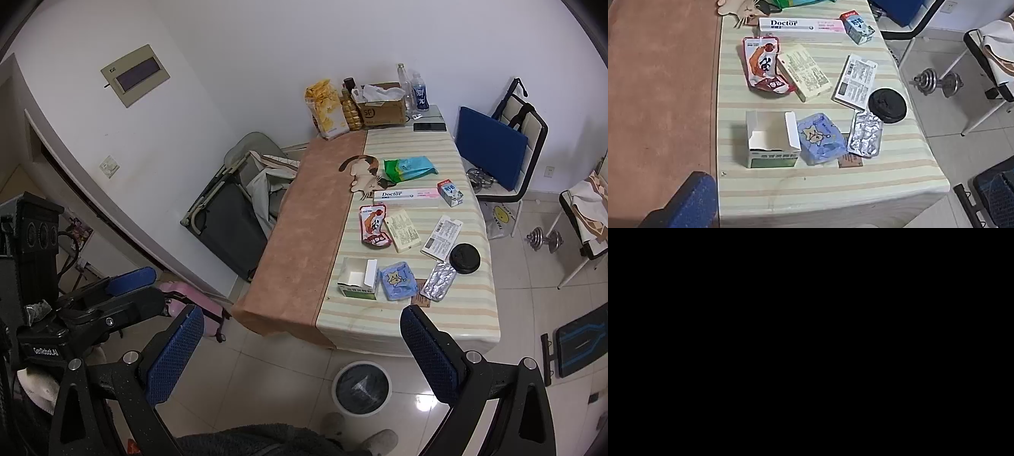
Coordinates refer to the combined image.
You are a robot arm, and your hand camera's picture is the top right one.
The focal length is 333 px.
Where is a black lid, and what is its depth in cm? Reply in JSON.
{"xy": [887, 105], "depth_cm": 72.7}
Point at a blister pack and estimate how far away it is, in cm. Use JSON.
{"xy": [866, 135], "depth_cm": 67.9}
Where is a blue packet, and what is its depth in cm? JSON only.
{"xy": [820, 137], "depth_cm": 61.2}
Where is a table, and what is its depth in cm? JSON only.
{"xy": [795, 196], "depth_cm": 55.2}
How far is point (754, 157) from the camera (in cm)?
52.7
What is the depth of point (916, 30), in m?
1.448
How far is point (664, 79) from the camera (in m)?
0.600
